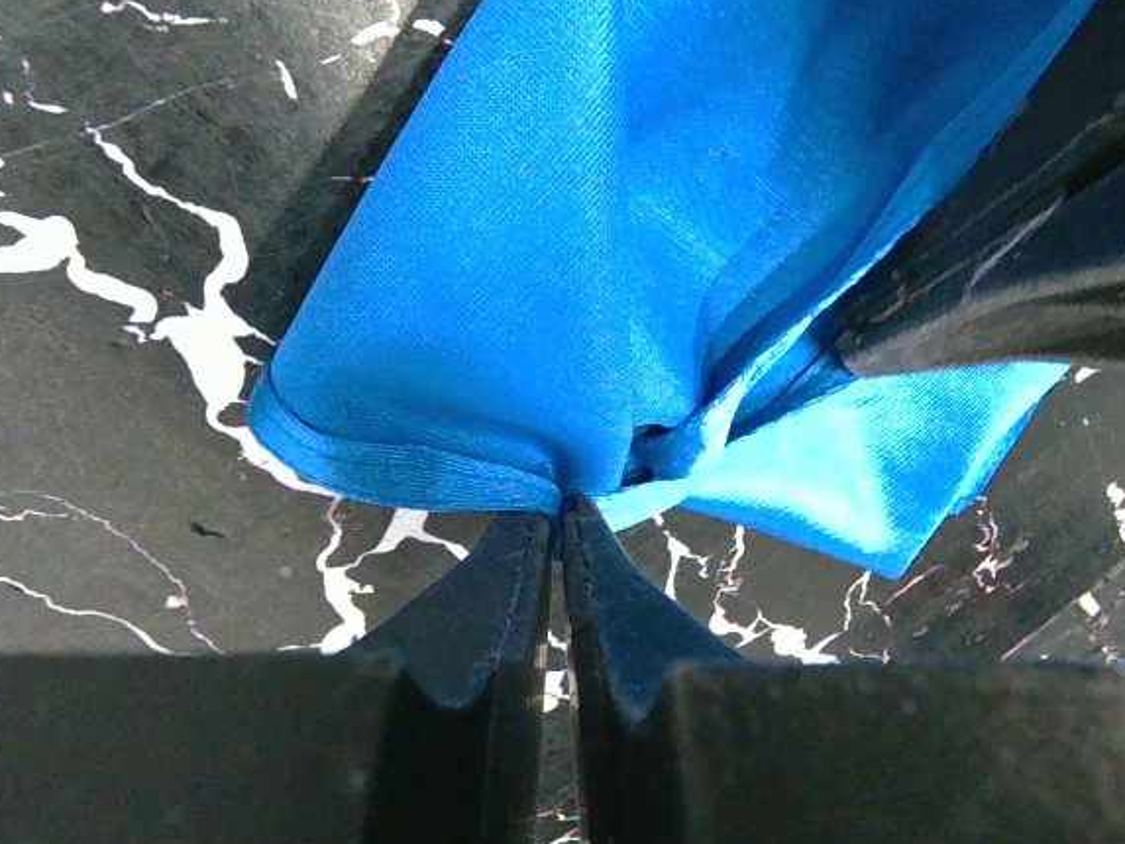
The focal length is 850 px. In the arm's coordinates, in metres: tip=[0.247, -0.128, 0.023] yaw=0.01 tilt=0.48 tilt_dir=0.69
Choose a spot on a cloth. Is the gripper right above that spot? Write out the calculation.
Cloth: at (725, 93)
Spot straight below the gripper: (534, 472)
Offset right in the picture ≈ 0.032 m
Offset up in the picture ≈ 0.066 m
Picture right, in the arm's axes = (cos(yaw), sin(yaw)) = (cos(0.01), sin(0.01)) = (1.000, 0.010)
Picture up, in the arm's axes = (-sin(yaw), cos(yaw)) = (-0.010, 1.000)
Move = offset right × picture right + offset up × picture up = 0.032 × (1.000, 0.010) + 0.066 × (-0.010, 1.000) = (0.031, 0.066) m
Goal = tip + move = (0.247, -0.128) + (0.031, 0.066) = (0.278, -0.062) m
Length of the move = √(0.031² + 0.066²) = 0.073 m
Lined up (within 0.02 m)? 0.073 ≥ 0.02, so no
